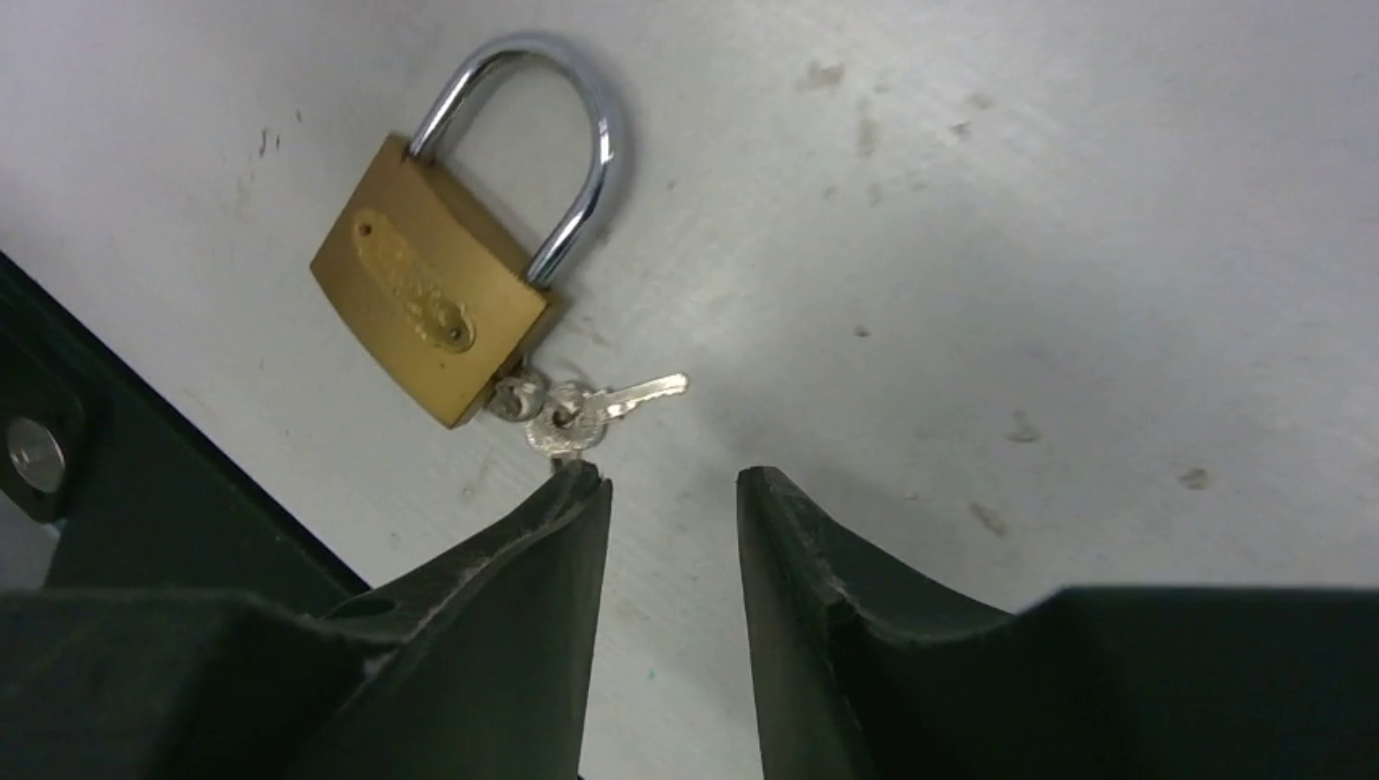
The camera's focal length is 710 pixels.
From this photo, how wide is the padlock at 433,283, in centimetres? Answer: That'd be about 6.0 cm.
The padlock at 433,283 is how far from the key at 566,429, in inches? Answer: Around 2.2 in, point to point.
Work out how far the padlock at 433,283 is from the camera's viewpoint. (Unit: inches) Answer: It's about 7.5 in away.
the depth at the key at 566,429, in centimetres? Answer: It's 20.5 cm away.
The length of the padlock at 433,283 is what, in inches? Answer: I'd put the padlock at 433,283 at 4.0 in.
